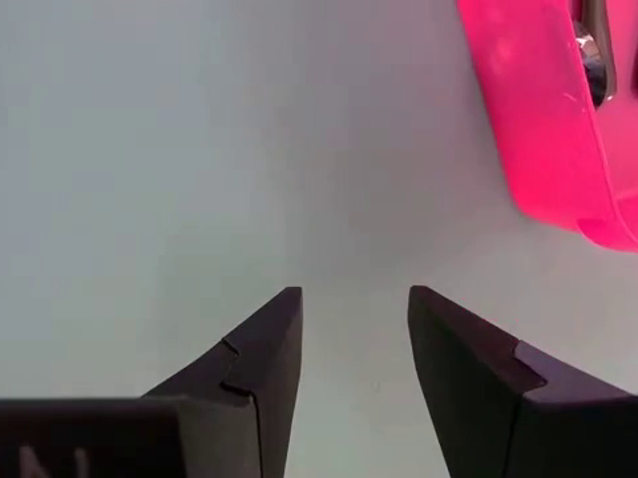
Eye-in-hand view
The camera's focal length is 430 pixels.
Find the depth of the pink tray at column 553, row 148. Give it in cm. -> Its depth is about 14 cm.
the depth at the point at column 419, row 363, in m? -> 0.10 m.
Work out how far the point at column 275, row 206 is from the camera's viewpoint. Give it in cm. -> 18 cm from the camera.
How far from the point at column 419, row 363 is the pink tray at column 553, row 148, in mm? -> Somewhere around 93 mm.
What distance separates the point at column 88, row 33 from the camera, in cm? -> Close to 17 cm.
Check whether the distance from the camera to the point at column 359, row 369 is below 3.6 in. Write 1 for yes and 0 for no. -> 0
